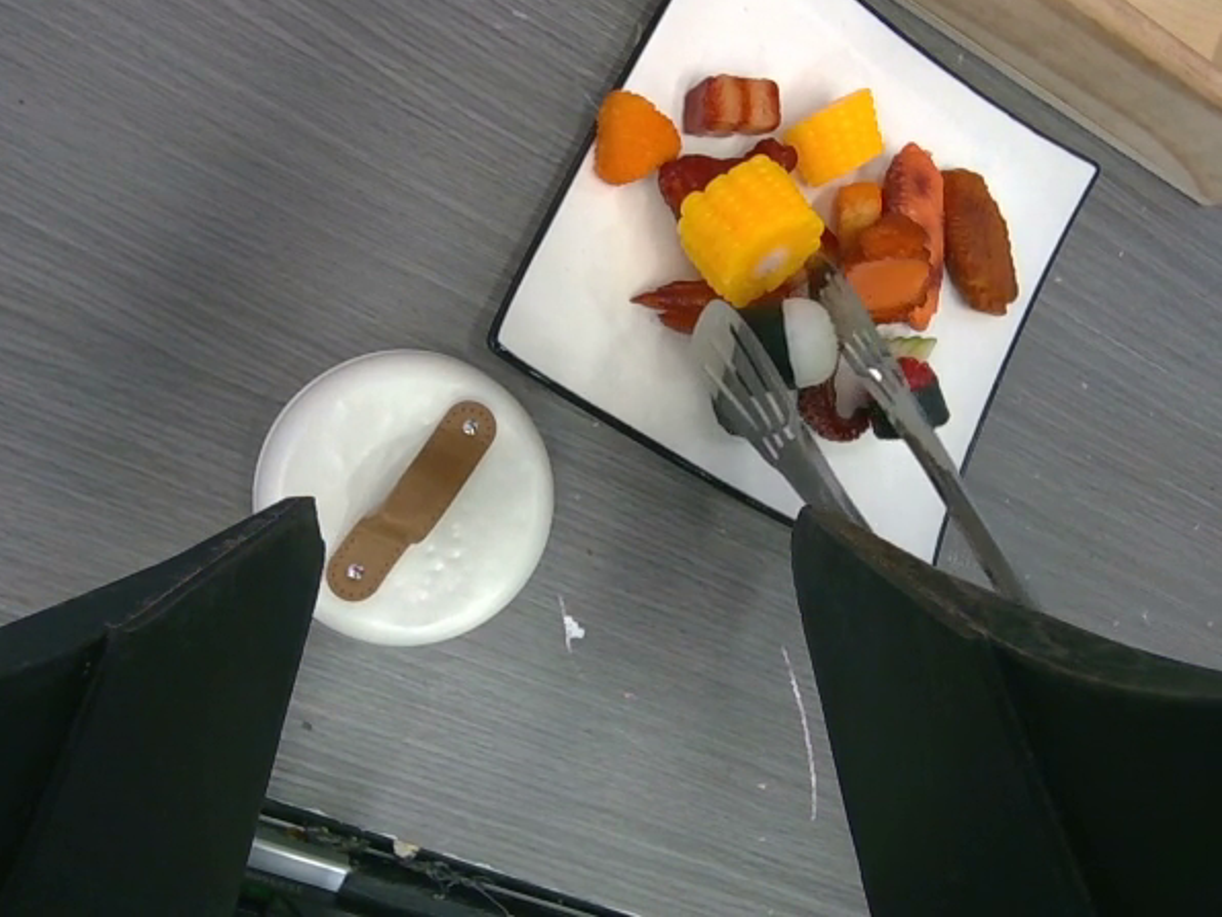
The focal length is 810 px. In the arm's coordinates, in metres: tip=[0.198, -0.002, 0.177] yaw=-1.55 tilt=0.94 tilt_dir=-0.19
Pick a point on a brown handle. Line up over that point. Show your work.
Brown handle: pixel (404, 497)
Where the gripper would land: (455, 488)
Error right in the picture ≈ -0.017 m
Error up in the picture ≈ -0.003 m
Picture right, in the arm's axes = (cos(yaw), sin(yaw)) = (cos(-1.55), sin(-1.55)) = (0.021, -1.000)
Picture up, in the arm's axes = (-sin(yaw), cos(yaw)) = (1.000, 0.021)
Move = error right × picture right + error up × picture up = -0.017 × (0.021, -1.000) + (-0.003) × (1.000, 0.021) = (-0.003, 0.017) m
Goal = tip + move = (0.198, -0.002) + (-0.003, 0.017) = (0.195, 0.015) m
Length of the move = √((-0.003)² + 0.017²) = 0.017 m
Lined up before the move (within 0.02 m)? 0.017 < 0.02, so yes
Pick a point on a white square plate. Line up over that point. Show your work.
White square plate: pixel (607, 282)
Where the gripper would land: (455, 488)
Error right in the picture ≈ 0.061 m
Error up in the picture ≈ 0.079 m
Picture right, in the arm's axes = (cos(yaw), sin(yaw)) = (cos(-1.55), sin(-1.55)) = (0.021, -1.000)
Picture up, in the arm's axes = (-sin(yaw), cos(yaw)) = (1.000, 0.021)
Move = error right × picture right + error up × picture up = 0.061 × (0.021, -1.000) + 0.079 × (1.000, 0.021) = (0.080, -0.059) m
Goal = tip + move = (0.198, -0.002) + (0.080, -0.059) = (0.278, -0.061) m
Length of the move = √(0.080² + (-0.059)²) = 0.099 m
Lined up before the move (within 0.02 m)? 0.099 ≥ 0.02, so no
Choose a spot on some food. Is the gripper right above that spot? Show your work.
Food: pixel (749, 226)
Where the gripper would land: (455, 488)
Error right in the picture ≈ 0.097 m
Error up in the picture ≈ 0.091 m
Picture right, in the arm's axes = (cos(yaw), sin(yaw)) = (cos(-1.55), sin(-1.55)) = (0.021, -1.000)
Picture up, in the arm's axes = (-sin(yaw), cos(yaw)) = (1.000, 0.021)
Move = error right × picture right + error up × picture up = 0.097 × (0.021, -1.000) + 0.091 × (1.000, 0.021) = (0.093, -0.095) m
Goal = tip + move = (0.198, -0.002) + (0.093, -0.095) = (0.291, -0.097) m
Length of the move = √(0.093² + (-0.095)²) = 0.133 m
Lined up (within 0.02 m)? 0.133 ≥ 0.02, so no
